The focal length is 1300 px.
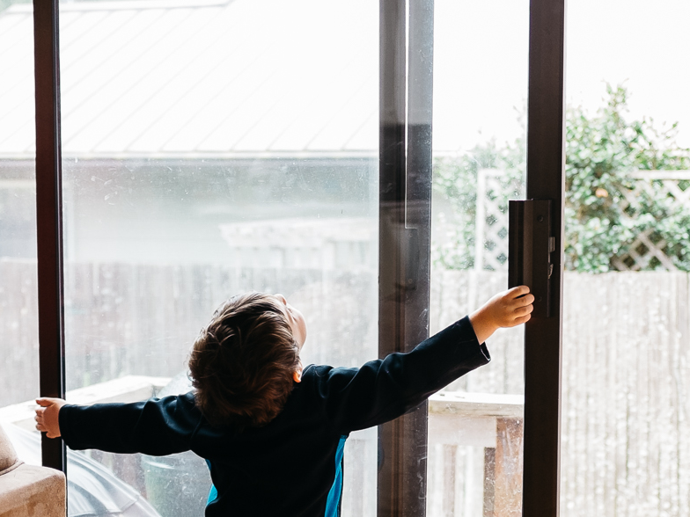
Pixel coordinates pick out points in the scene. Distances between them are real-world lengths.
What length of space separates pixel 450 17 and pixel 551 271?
0.46 m

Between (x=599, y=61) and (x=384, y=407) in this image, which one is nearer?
(x=384, y=407)

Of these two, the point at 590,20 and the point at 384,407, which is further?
the point at 590,20

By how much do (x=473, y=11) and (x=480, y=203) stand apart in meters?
0.31

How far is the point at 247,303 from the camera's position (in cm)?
212

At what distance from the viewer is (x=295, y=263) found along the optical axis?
231cm

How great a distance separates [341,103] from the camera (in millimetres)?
2286

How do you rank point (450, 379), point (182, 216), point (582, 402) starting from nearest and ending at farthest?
1. point (450, 379)
2. point (182, 216)
3. point (582, 402)

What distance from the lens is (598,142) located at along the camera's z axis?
18.0ft

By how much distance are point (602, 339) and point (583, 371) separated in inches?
5.3

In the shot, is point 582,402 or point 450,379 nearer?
point 450,379

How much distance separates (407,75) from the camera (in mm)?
2245

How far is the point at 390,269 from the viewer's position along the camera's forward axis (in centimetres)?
225

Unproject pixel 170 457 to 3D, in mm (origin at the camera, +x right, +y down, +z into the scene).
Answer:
(-324, 370, 2381)

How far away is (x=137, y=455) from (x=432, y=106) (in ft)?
2.77

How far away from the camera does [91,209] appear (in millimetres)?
2442

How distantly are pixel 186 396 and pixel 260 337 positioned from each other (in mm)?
187

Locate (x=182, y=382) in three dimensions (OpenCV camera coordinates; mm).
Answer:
(-300, 229, 2384)

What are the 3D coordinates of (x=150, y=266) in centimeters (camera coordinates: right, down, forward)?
(-36, 2, 241)

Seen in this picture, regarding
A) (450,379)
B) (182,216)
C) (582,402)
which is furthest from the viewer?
(582,402)

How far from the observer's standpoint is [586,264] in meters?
5.54

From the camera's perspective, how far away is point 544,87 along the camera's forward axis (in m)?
2.16

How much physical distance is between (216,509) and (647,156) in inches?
148
